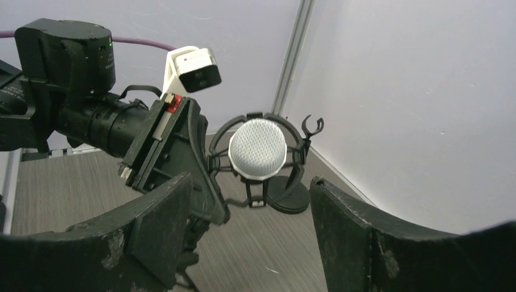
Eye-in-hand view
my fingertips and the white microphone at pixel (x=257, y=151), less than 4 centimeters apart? Nope.
